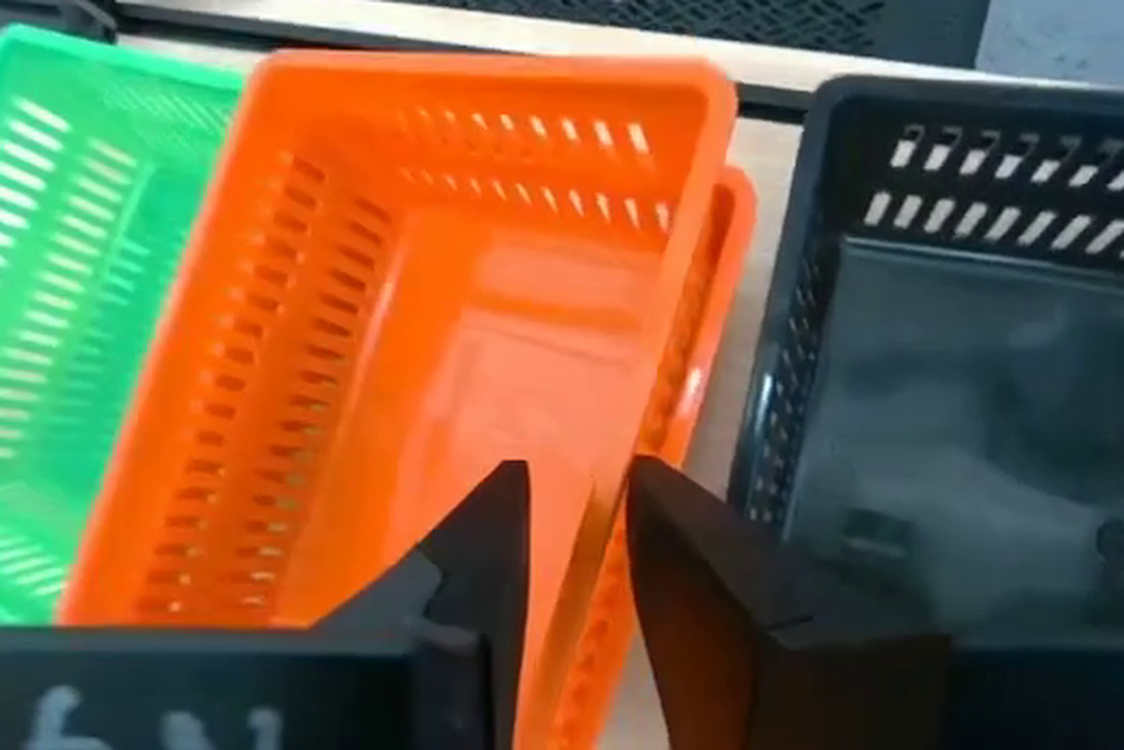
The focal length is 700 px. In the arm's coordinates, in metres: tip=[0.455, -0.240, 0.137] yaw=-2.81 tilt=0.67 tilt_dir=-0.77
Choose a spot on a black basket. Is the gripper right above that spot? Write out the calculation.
Black basket: at (980, 346)
Spot straight below the gripper: (662, 503)
Error right in the image ≈ 0.083 m
Error up in the image ≈ 0.039 m
Image right, in the arm's axes = (cos(yaw), sin(yaw)) = (cos(-2.81), sin(-2.81)) = (-0.946, -0.326)
Image up, in the arm's axes = (-sin(yaw), cos(yaw)) = (0.326, -0.946)
Move = error right × image right + error up × image up = 0.083 × (-0.946, -0.326) + 0.039 × (0.326, -0.946) = (-0.066, -0.064) m
Target = tip + move = (0.455, -0.240) + (-0.066, -0.064) = (0.389, -0.304) m
Length of the move = √((-0.066)² + (-0.064)²) = 0.092 m
Lined up (within 0.02 m)? 0.092 ≥ 0.02, so no
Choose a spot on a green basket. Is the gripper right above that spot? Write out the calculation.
Green basket: at (5, 320)
Spot straight below the gripper: (662, 503)
Error right in the image ≈ -0.209 m
Error up in the image ≈ 0.059 m
Image right, in the arm's axes = (cos(yaw), sin(yaw)) = (cos(-2.81), sin(-2.81)) = (-0.946, -0.326)
Image up, in the arm's axes = (-sin(yaw), cos(yaw)) = (0.326, -0.946)
Move = error right × image right + error up × image up = -0.209 × (-0.946, -0.326) + 0.059 × (0.326, -0.946) = (0.217, 0.012) m
Target = tip + move = (0.455, -0.240) + (0.217, 0.012) = (0.672, -0.228) m
Length of the move = √(0.217² + 0.012²) = 0.217 m
Lined up (within 0.02 m)? 0.217 ≥ 0.02, so no
